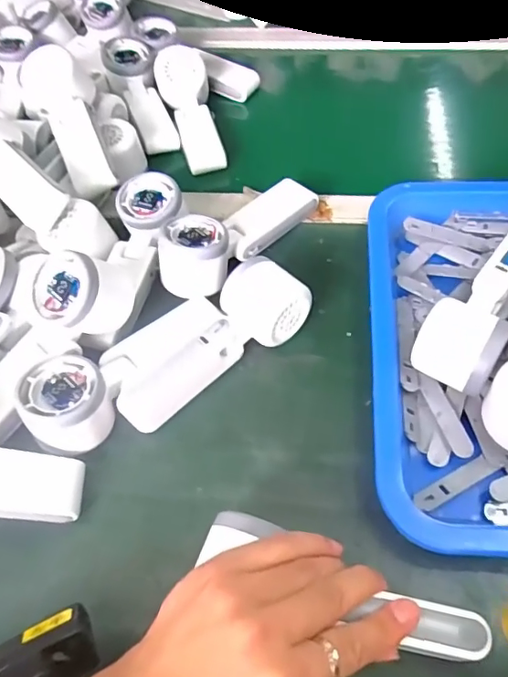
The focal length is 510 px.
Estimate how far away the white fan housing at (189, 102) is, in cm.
57.0
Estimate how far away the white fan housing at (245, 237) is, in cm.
45.6
